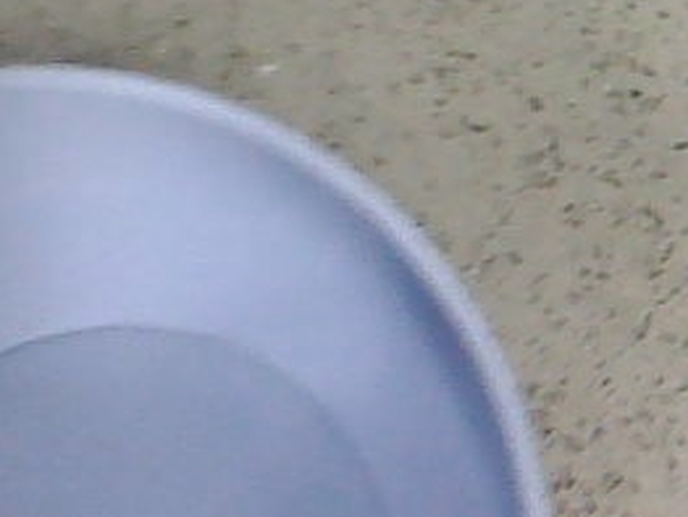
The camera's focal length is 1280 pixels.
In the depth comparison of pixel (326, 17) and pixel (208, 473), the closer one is pixel (208, 473).
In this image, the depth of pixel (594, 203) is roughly 25.4 centimetres.
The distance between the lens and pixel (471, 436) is 18.9 centimetres.
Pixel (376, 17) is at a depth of 27.3 centimetres.
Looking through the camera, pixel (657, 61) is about 26.3 centimetres away.
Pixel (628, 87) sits 26.2 centimetres from the camera.
